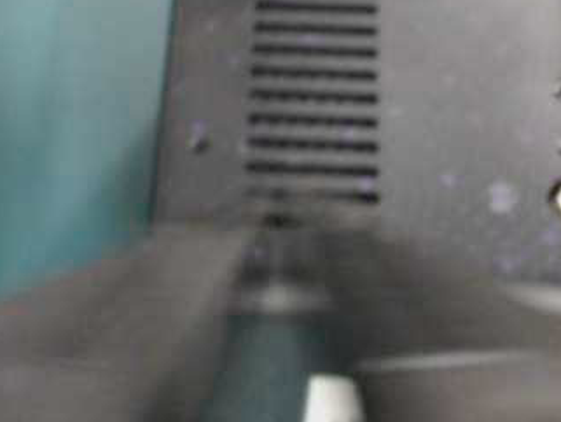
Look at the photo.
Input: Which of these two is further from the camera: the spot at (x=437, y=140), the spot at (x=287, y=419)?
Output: The spot at (x=287, y=419).
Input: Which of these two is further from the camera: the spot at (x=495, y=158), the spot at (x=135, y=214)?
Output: The spot at (x=135, y=214).
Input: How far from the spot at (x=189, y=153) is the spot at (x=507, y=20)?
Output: 8.3 centimeters.
